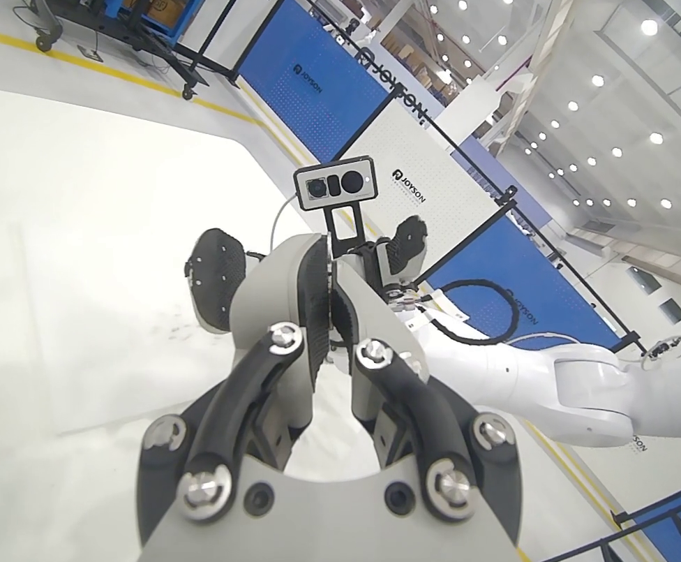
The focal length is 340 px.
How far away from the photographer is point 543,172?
598.1 centimetres

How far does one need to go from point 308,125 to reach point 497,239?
7.030ft

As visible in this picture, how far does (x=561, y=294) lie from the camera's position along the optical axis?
2.897 metres

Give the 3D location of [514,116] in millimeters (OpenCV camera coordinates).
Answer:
(3019, -2837, 5595)

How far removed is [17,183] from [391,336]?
0.404 metres

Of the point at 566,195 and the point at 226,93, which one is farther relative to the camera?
the point at 566,195

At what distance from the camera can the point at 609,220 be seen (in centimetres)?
589.7

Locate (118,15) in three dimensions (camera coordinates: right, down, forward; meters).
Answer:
(-1.568, -1.868, 2.151)

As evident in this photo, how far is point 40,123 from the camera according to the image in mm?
365

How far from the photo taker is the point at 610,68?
4.057 meters

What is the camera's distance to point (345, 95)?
3104 millimetres

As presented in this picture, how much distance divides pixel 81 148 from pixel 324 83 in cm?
325.7

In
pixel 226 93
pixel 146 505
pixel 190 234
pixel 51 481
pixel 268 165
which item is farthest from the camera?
pixel 226 93

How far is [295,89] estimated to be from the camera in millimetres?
3247

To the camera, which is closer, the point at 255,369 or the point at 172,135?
the point at 255,369

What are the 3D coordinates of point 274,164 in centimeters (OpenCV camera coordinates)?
(-56.7, -100.1, 282.8)

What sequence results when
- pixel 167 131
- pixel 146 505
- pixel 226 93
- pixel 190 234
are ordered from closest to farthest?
pixel 146 505
pixel 190 234
pixel 167 131
pixel 226 93

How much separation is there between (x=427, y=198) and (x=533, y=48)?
3320 mm

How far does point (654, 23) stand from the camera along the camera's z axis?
3235mm

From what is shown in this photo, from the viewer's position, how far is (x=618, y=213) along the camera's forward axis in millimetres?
5764

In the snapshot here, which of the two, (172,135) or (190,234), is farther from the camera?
(172,135)

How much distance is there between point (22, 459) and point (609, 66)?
610.7 cm

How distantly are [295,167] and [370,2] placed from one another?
478.6cm
